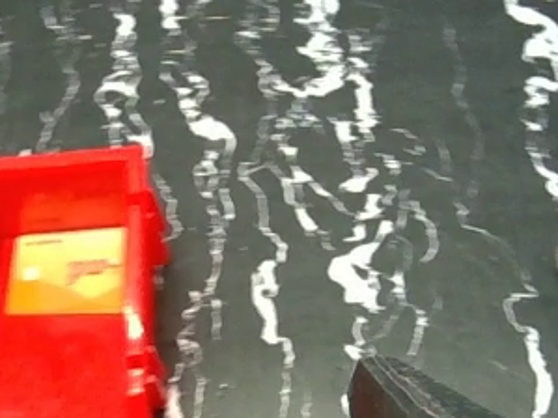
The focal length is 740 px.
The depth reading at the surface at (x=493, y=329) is 42 centimeters.
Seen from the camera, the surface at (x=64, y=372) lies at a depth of 41 centimeters.
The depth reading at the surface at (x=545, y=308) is 42 centimeters.
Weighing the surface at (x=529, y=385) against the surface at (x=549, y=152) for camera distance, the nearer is the surface at (x=529, y=385).
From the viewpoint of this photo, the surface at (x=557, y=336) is 42 centimeters away.
